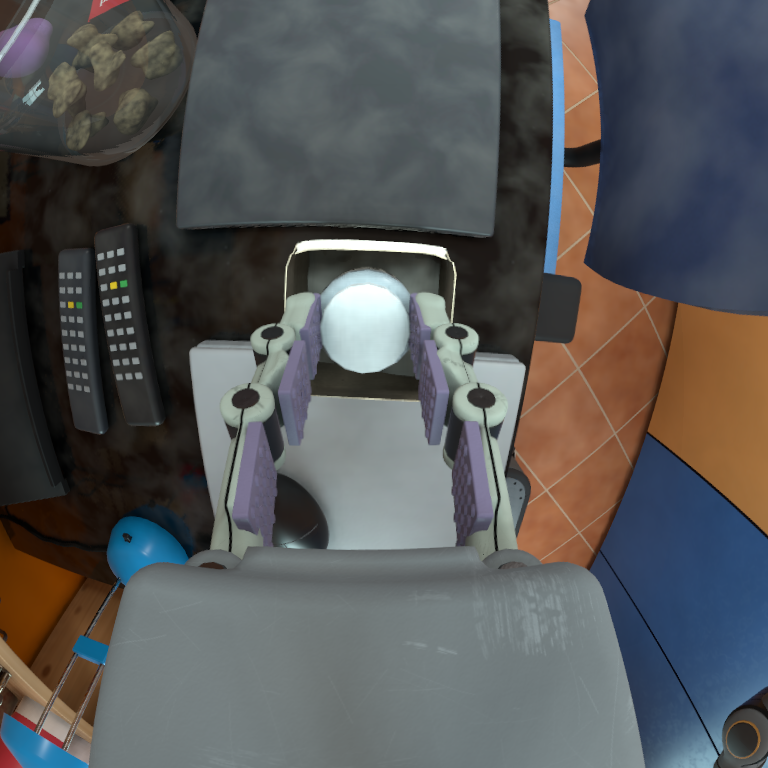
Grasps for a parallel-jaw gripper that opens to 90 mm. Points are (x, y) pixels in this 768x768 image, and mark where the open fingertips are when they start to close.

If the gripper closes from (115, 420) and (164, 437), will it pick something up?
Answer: No

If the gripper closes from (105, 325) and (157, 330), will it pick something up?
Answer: Yes

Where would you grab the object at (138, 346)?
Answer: [[106, 349], [163, 341]]

